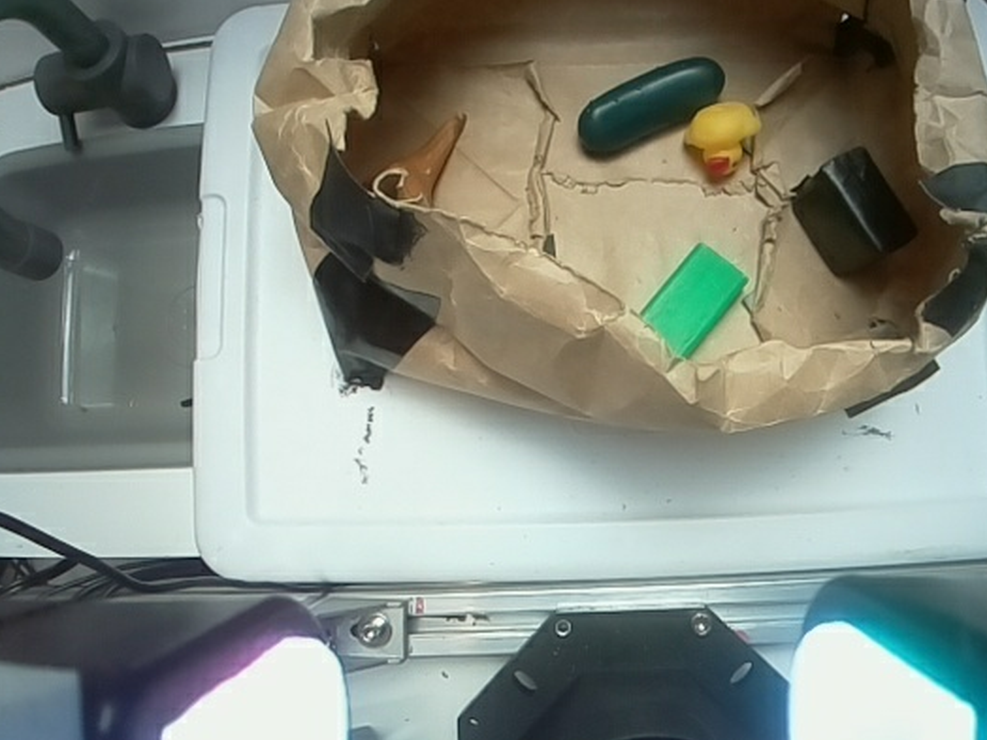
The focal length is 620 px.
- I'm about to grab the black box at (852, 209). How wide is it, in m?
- 0.041 meters
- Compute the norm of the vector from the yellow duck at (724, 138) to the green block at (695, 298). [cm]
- 7.4 centimeters
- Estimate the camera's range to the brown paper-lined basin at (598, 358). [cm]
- 18.1 centimeters
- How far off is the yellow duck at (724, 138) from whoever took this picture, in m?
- 0.280 meters
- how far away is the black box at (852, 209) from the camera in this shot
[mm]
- 258 millimeters
